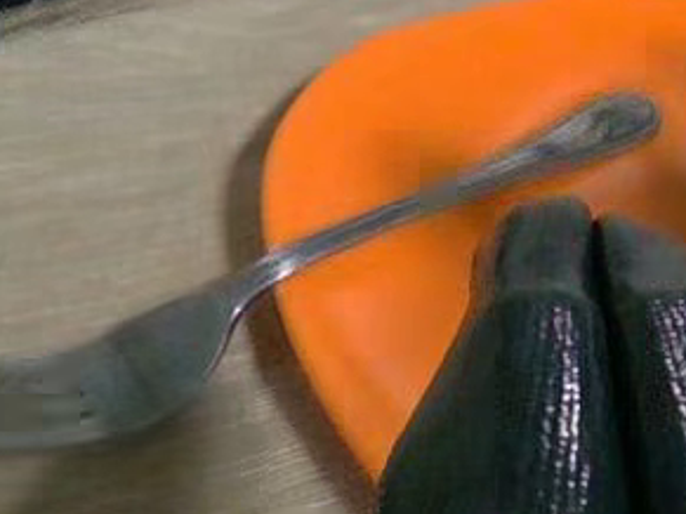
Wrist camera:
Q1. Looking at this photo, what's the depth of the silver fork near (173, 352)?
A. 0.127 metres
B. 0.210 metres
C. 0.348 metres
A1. B.

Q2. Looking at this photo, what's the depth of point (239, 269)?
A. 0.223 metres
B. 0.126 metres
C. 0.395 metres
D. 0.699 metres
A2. A.

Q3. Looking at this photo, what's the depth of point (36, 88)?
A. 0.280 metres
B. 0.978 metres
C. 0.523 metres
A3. A.

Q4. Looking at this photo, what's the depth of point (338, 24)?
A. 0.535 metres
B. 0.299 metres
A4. B.

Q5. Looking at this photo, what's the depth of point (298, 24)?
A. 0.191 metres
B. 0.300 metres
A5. B.

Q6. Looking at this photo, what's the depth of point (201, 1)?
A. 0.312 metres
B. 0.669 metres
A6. A.

